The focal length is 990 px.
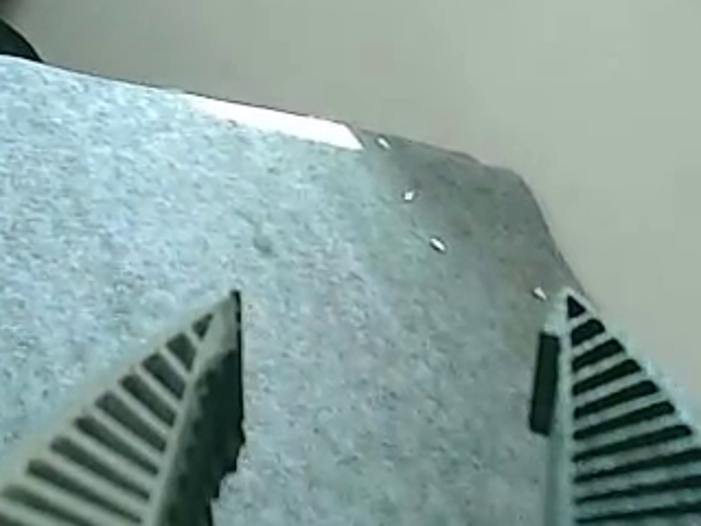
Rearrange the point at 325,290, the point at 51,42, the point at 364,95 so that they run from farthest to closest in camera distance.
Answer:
the point at 51,42, the point at 364,95, the point at 325,290

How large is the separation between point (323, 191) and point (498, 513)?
196 millimetres

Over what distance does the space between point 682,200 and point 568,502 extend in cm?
48.3

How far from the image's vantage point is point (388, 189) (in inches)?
21.79

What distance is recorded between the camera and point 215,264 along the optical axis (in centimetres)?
40.8

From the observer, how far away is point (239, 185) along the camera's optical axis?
18.49 inches

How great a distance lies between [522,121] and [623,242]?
10.8cm

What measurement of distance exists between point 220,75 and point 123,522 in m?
0.81

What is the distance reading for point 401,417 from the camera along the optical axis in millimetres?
397

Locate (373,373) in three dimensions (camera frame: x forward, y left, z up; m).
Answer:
(0.408, -0.009, -0.045)

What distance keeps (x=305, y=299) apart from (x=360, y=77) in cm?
35.7

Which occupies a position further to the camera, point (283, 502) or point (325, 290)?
point (325, 290)

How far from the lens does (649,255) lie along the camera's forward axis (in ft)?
1.84

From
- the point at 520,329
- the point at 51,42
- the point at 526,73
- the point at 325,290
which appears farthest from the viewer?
the point at 51,42

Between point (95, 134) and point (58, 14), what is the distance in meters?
0.74

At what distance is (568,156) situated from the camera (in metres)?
0.60

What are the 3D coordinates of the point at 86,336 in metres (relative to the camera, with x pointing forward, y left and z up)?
(0.334, 0.088, -0.024)

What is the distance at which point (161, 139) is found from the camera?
1.521 feet

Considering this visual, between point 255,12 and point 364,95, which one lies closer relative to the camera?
point 364,95

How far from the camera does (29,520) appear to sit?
92 mm

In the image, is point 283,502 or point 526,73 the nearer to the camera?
point 283,502

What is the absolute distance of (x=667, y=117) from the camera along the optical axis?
558mm

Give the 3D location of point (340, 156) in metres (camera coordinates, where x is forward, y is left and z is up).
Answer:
(0.554, 0.006, 0.060)
